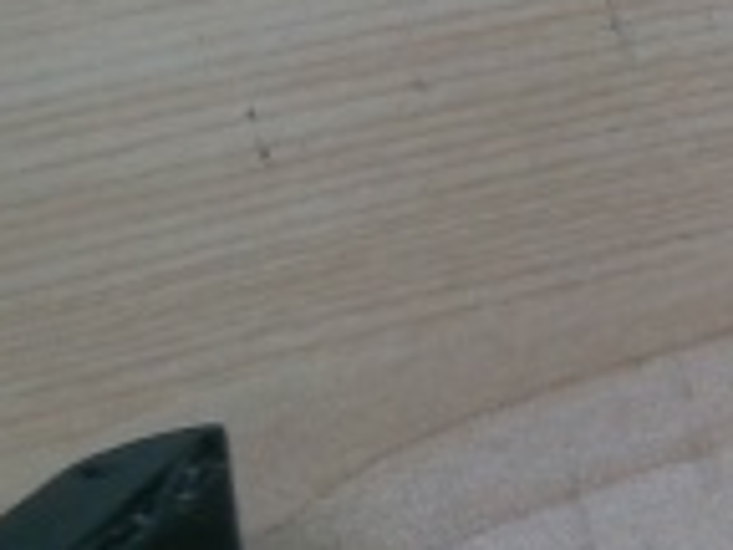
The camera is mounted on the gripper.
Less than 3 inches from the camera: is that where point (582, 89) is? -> No
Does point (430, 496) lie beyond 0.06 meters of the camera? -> Yes
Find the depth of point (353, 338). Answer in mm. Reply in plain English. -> In this image, the depth of point (353, 338) is roughly 116 millimeters.
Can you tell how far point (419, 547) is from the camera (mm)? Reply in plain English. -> Looking through the camera, point (419, 547) is about 102 millimeters away.
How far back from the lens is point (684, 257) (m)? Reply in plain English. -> Measured from the camera, point (684, 257) is 0.112 meters away.
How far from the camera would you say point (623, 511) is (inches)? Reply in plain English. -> The depth of point (623, 511) is 3.9 inches.
